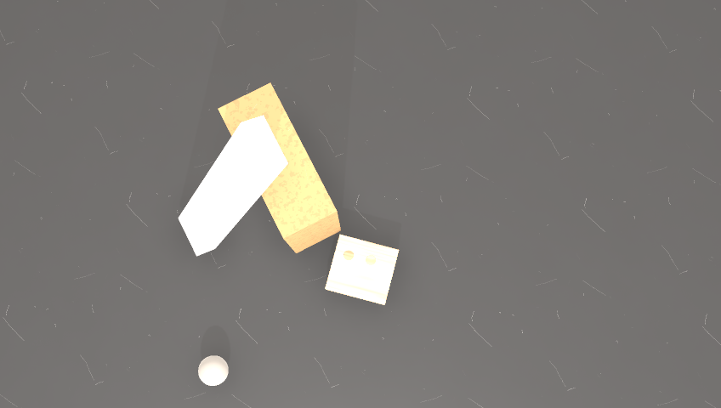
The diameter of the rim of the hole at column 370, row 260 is 1 cm.
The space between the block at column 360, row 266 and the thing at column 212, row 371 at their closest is 12 cm.
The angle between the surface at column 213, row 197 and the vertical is 28°.
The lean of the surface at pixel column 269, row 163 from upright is 62°.
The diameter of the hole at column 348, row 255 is 1 cm.
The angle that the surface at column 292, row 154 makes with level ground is 0°.
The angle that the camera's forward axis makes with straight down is 9°.
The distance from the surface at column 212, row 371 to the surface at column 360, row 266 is 18 cm.
